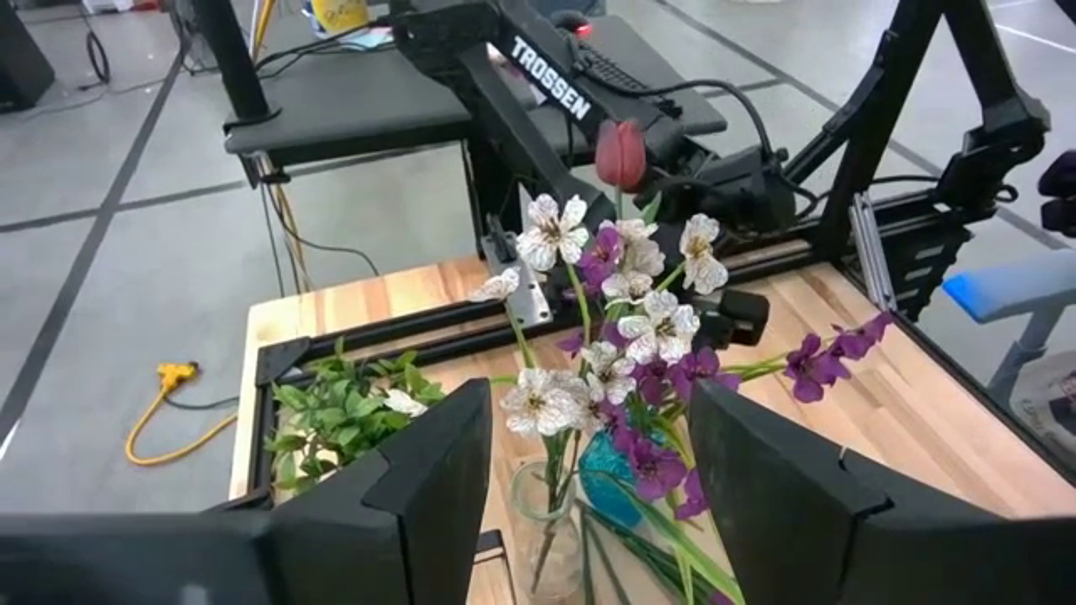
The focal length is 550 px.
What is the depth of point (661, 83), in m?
0.979
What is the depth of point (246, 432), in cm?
57.8
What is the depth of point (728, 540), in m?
0.088
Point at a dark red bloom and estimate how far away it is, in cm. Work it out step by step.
Position in the image: (622, 143)
Endpoints: (621, 123), (621, 189)
Size in pixels = 189 - 123 = 66 px
Real size: about 5.6 cm
Distance = focal length * real size / size in pixels = 550 * 5.6 / 66 = 46.7 cm
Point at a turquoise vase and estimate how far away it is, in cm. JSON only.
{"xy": [607, 501], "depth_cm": 49.6}
